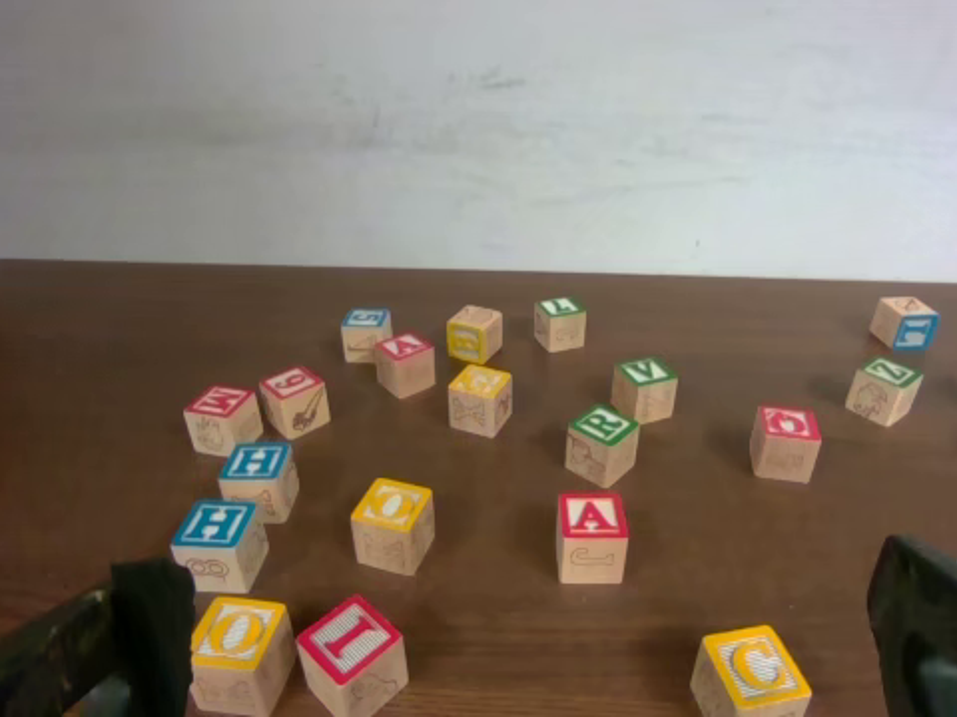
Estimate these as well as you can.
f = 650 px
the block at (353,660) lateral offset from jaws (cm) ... left 5.7
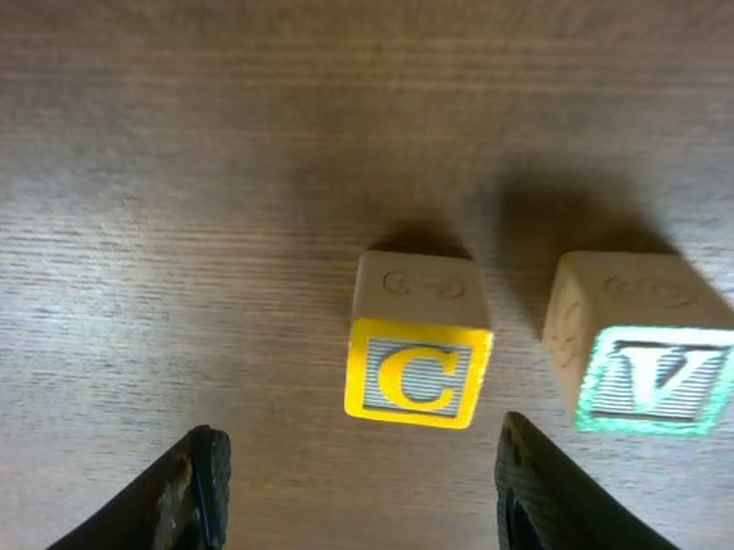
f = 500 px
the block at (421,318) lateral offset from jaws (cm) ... right 1.7
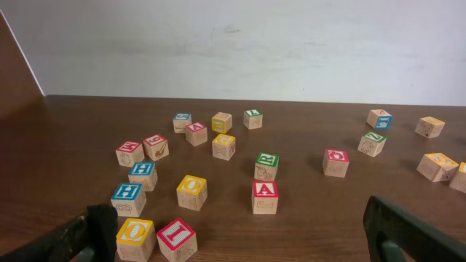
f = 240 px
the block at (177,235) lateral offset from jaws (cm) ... left 5.7
